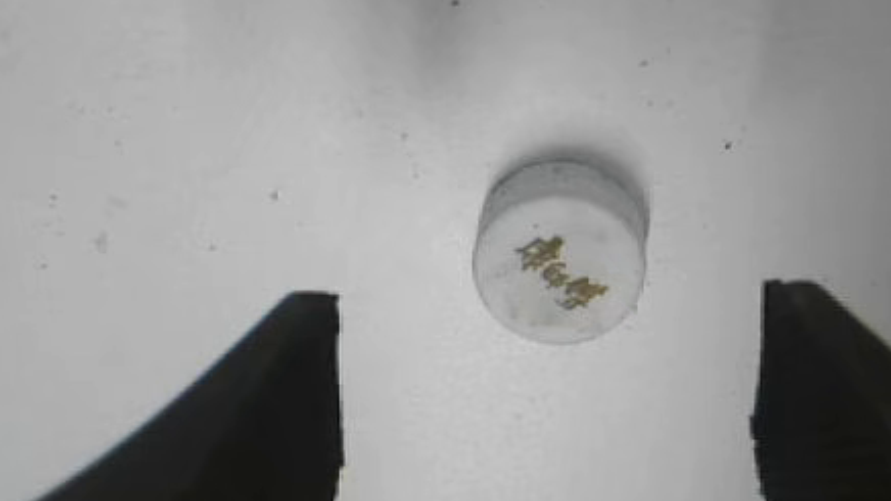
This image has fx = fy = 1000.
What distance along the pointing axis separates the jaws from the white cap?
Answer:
approx. 0.046m
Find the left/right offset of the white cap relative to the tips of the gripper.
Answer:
0.003m to the right
